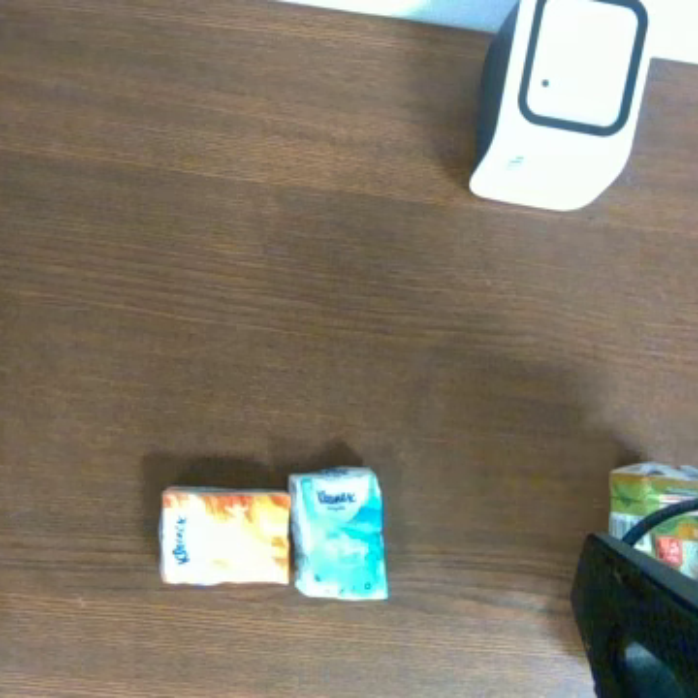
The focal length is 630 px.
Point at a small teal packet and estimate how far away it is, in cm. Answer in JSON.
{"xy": [334, 495], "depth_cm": 37.0}
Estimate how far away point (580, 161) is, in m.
0.403
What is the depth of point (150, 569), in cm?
38.3
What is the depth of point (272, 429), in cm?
40.7
